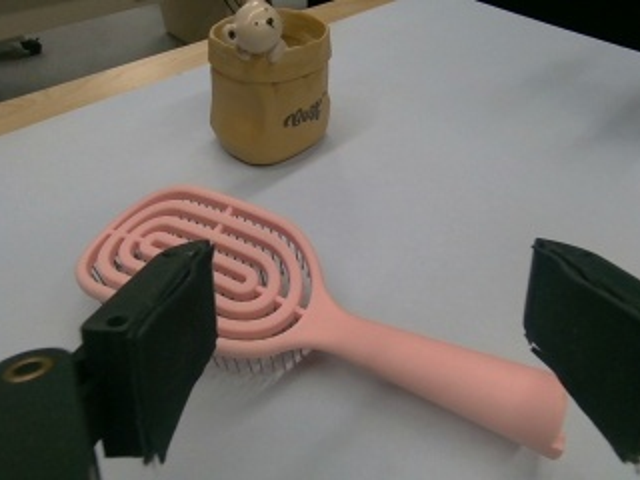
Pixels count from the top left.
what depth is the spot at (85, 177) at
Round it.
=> 29 centimeters
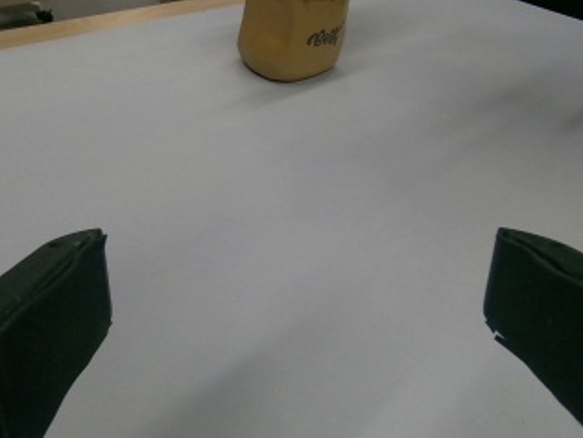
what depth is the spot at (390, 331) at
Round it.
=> 17 centimeters
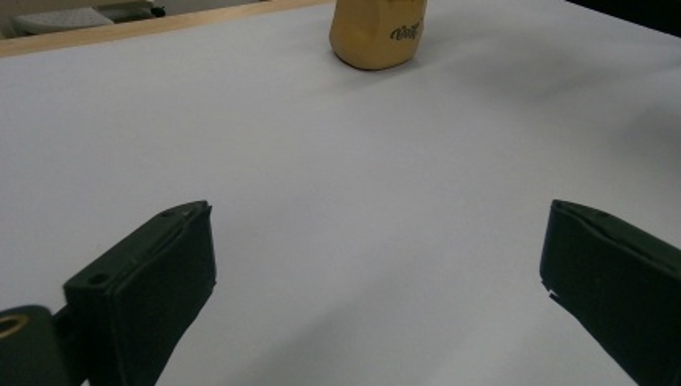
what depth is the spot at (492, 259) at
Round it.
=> 18 centimeters
